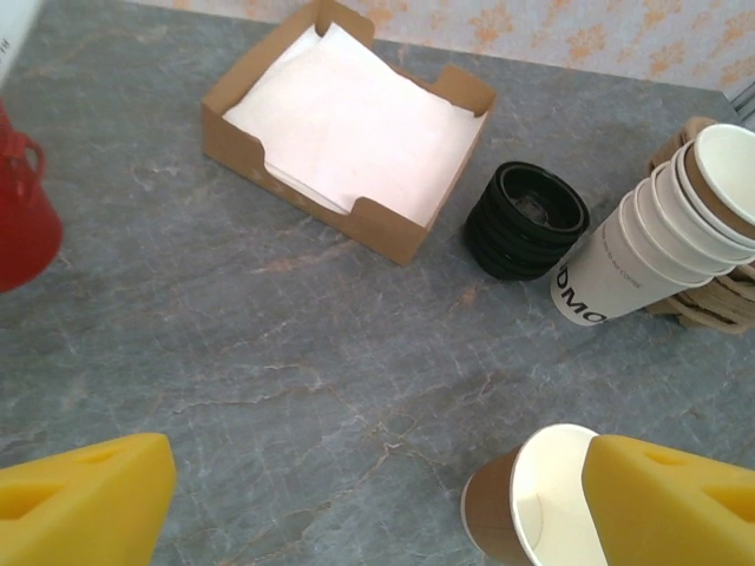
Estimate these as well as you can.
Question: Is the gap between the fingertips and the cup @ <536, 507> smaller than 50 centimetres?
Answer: yep

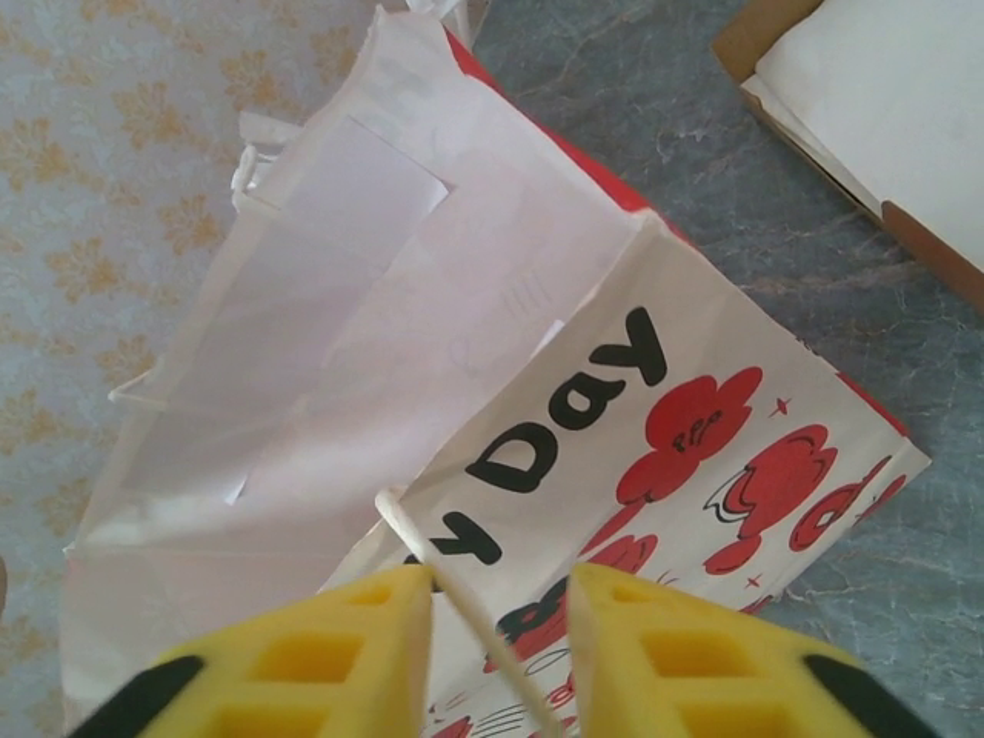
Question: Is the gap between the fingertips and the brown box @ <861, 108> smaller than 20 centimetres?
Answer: nope

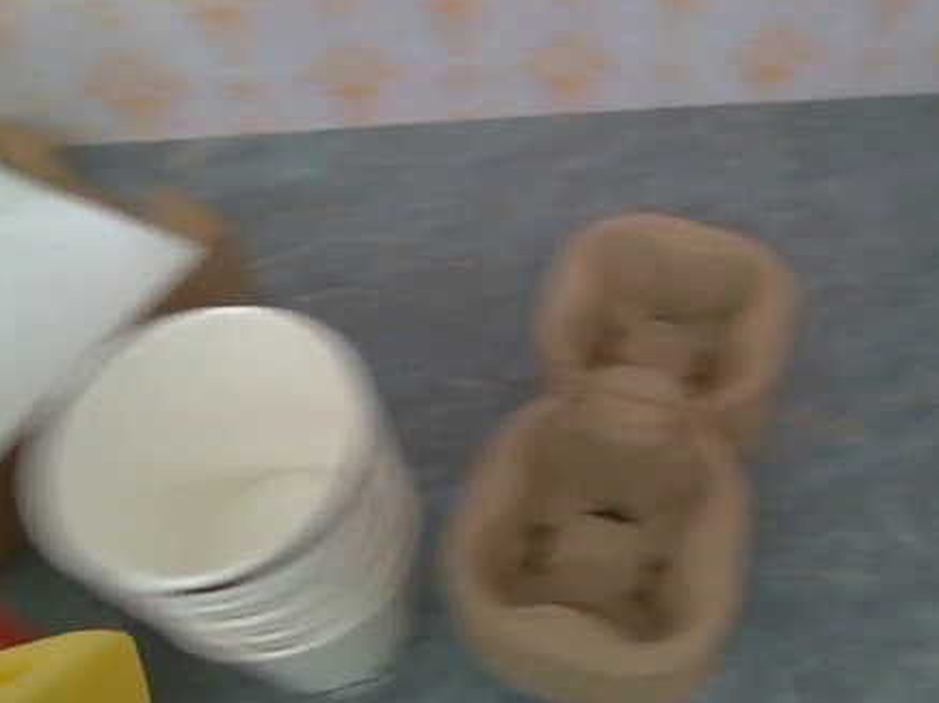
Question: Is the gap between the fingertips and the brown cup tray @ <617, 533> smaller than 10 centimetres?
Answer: nope

